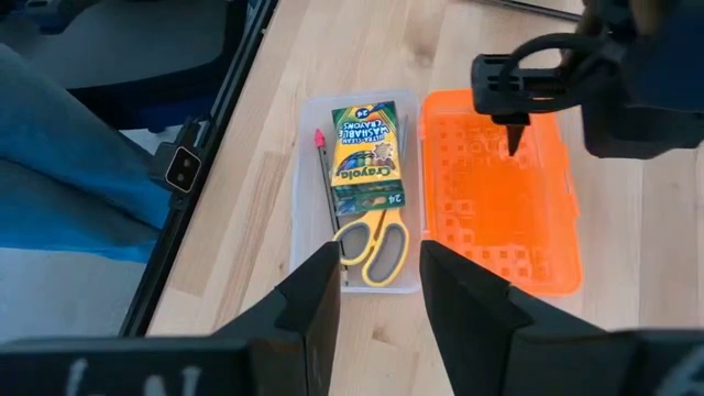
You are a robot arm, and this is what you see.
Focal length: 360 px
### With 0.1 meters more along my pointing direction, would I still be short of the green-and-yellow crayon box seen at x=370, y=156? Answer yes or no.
Yes

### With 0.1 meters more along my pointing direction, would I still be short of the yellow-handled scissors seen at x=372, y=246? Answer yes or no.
Yes

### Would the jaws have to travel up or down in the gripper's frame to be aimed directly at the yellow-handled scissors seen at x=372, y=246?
Down

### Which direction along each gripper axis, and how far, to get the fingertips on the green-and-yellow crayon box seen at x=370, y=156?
0.011 meters to the right / 0.033 meters down / 0.264 meters forward

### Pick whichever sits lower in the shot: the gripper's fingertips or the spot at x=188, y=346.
The spot at x=188, y=346

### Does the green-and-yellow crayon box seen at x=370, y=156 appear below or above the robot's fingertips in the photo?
Above

